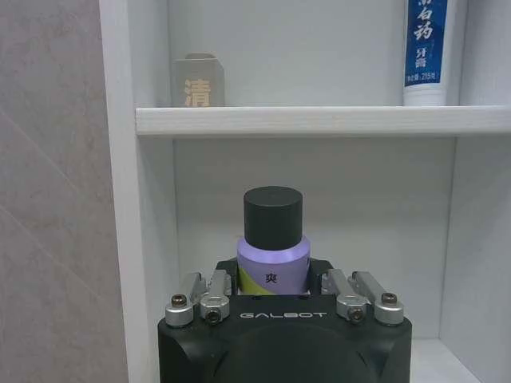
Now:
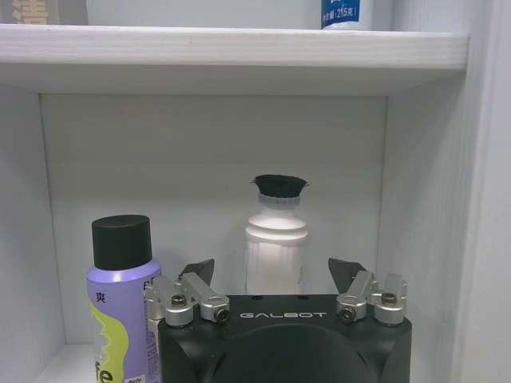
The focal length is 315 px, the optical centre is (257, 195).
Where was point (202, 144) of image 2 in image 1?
[299, 178]
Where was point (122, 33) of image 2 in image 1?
[284, 113]
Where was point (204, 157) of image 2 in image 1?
[300, 189]
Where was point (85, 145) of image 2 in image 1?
[204, 178]
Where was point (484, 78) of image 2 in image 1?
out of view
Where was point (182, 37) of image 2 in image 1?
[327, 117]
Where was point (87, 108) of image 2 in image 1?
[208, 149]
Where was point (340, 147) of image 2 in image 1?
[414, 181]
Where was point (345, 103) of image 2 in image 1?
[419, 145]
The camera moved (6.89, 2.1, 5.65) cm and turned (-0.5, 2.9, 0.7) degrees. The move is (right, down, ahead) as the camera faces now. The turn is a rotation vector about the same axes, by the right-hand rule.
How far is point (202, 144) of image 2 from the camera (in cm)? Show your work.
In image 1: (299, 178)
Lens distortion: small
With the camera's turn undone = (299, 178) rotated by (0.5, -2.9, -0.7) degrees = (283, 175)
Shift in x = 283 − 202 = 81 px
Pixels from centre = 283 − 257 = 26 px
Depth = (focal length × move right − pixels from centre × move ahead) / shift = (315 × 6.89 − 26 × 5.65) / 81 = (2170.35 − 146.9) / 81 = 2023.45 / 81 = 25.0 cm
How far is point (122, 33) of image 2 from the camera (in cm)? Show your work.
In image 1: (284, 113)
Lens distortion: small
With the camera's turn undone = (284, 113) rotated by (0.5, -2.9, -0.7) degrees = (267, 110)
Shift in x = 267 − 122 = 145 px
Pixels from centre = 267 − 257 = 10 px
Depth = (focal length × move right − pixels from centre × move ahead) / shift = (315 × 6.89 − 10 × 5.65) / 145 = (2170.35 − 56.5) / 145 = 2113.85 / 145 = 14.6 cm
